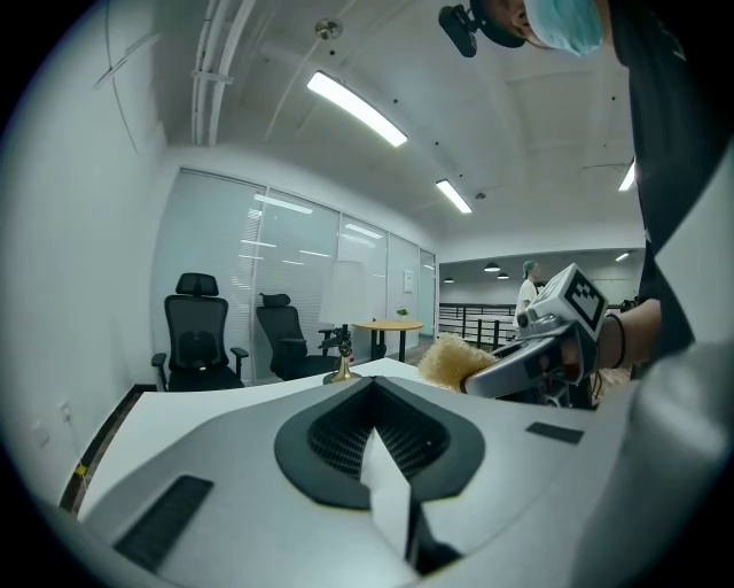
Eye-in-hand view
What's the z-distance of the spot at (x=211, y=335) from the camera (m)? approximately 1.1 m
How much distance separates the camera from the spot at (x=497, y=169) (m)? approximately 2.6 m
Report the point-to-point distance between the spot at (x=384, y=351) and the spot at (x=478, y=324). (in m) approximately 2.2 m
quick q: the spot at (x=423, y=286) under 2 m from the cam? no
